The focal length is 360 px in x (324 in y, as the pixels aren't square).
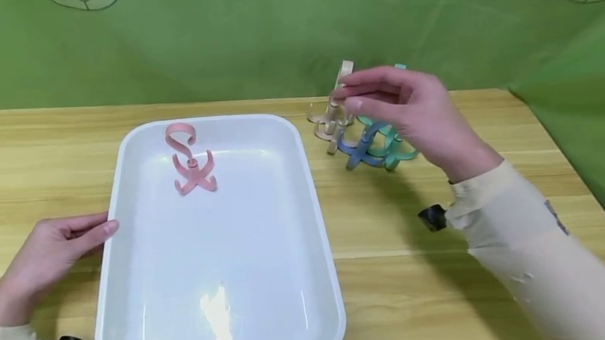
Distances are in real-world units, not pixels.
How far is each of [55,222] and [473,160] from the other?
1.400 feet

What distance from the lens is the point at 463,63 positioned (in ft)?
2.066

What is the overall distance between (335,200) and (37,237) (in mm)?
371

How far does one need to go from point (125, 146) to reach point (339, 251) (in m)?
0.324

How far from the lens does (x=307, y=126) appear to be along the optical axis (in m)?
0.607

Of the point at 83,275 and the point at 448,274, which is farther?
the point at 448,274

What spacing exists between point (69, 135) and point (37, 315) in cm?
31.1

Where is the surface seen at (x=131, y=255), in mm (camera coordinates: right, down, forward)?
(-215, 121, 429)

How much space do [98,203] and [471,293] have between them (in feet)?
1.686

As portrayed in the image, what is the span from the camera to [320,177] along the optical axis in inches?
21.60

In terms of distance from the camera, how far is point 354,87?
15.50 inches

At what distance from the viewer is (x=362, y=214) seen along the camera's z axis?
0.511 m

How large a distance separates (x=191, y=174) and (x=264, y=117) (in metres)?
0.142

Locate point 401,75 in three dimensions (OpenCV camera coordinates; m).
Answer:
(0.094, -0.103, 0.366)

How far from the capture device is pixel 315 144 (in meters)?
0.591

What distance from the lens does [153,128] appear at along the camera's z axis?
48.7 cm

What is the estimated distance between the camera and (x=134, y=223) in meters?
0.448

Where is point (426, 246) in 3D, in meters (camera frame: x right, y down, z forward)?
(0.158, 0.110, 0.497)

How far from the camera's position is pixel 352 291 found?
45.6 cm
